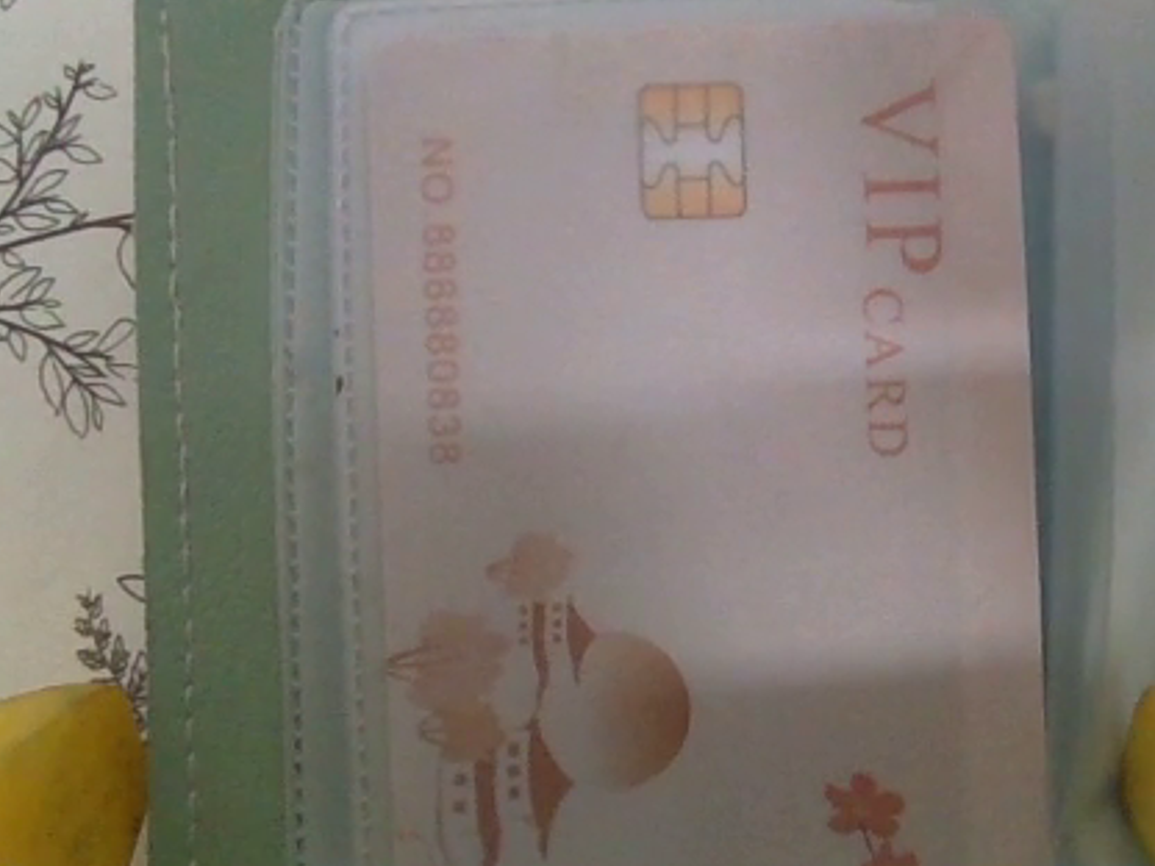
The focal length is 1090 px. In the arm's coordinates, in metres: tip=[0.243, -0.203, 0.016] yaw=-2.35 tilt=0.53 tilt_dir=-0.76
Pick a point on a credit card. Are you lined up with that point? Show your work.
Credit card: pixel (701, 498)
Spot straight below the gripper: (674, 727)
Offset right in the picture ≈ 0.002 m
Offset up in the picture ≈ 0.020 m
Picture right, in the arm's axes = (cos(yaw), sin(yaw)) = (cos(-2.35), sin(-2.35)) = (-0.703, -0.711)
Picture up, in the arm's axes = (-sin(yaw), cos(yaw)) = (0.711, -0.703)
Move = offset right × picture right + offset up × picture up = 0.002 × (-0.703, -0.711) + 0.020 × (0.711, -0.703) = (0.013, -0.015) m
Target = tip + move = (0.243, -0.203) + (0.013, -0.015) = (0.256, -0.218) m
Distance to move = √(0.013² + (-0.015)²) = 0.01985 m
Lined up (within 0.02 m)? 0.01985 < 0.02, so yes
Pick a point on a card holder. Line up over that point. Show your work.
Card holder: pixel (215, 498)
Spot straight below the gripper: (674, 727)
Offset right in the picture ≈ -0.040 m
Offset up in the picture ≈ 0.021 m
Picture right, in the arm's axes = (cos(yaw), sin(yaw)) = (cos(-2.35), sin(-2.35)) = (-0.703, -0.711)
Picture up, in the arm's axes = (-sin(yaw), cos(yaw)) = (0.711, -0.703)
Move = offset right × picture right + offset up × picture up = -0.040 × (-0.703, -0.711) + 0.021 × (0.711, -0.703) = (0.043, 0.014) m
Target = tip + move = (0.243, -0.203) + (0.043, 0.014) = (0.286, -0.189) m
Distance to move = √(0.043² + 0.014²) = 0.045 m
Lined up to begin with (within 0.02 m)? 0.045 ≥ 0.02, so no
